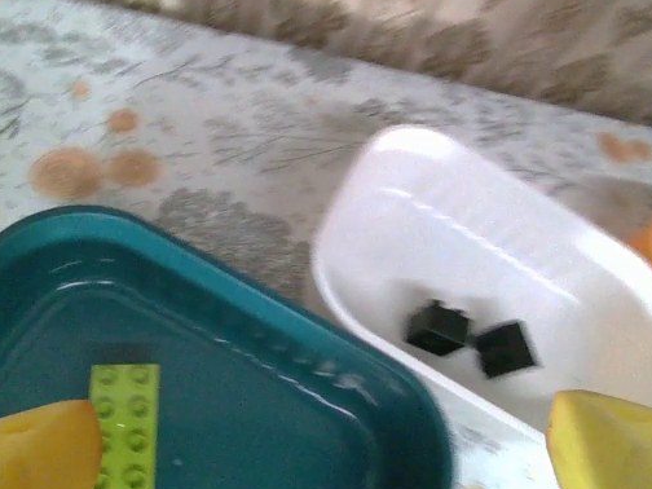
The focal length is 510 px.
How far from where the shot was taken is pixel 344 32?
437 mm

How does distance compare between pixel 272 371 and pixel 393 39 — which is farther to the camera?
pixel 393 39

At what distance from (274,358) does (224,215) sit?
0.338ft

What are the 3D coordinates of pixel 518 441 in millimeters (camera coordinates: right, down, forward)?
(112, 115, 297)

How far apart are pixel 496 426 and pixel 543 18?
34.6 centimetres

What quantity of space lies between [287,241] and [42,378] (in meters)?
0.166

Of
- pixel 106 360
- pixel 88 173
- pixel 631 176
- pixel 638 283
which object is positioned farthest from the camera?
pixel 631 176

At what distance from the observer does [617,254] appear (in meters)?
0.358

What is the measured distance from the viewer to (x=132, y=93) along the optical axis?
0.354 metres

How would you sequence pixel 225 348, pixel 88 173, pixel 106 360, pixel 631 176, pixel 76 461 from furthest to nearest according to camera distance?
pixel 631 176, pixel 88 173, pixel 225 348, pixel 106 360, pixel 76 461

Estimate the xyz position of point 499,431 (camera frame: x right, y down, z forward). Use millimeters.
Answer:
(100, 108, 294)

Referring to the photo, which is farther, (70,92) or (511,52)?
(511,52)

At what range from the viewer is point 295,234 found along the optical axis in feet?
1.144

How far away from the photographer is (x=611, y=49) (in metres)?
0.473

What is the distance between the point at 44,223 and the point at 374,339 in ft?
0.558

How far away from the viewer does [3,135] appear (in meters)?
0.310

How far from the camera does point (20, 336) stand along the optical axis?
10.19 inches

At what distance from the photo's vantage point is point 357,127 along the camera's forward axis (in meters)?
0.411

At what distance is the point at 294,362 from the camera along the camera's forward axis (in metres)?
0.294

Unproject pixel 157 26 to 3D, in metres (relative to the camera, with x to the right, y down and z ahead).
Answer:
(-0.133, -0.171, 0.388)

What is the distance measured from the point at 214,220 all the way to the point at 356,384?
5.53 inches

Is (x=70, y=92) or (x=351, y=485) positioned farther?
(x=70, y=92)

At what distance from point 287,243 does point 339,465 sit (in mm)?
142
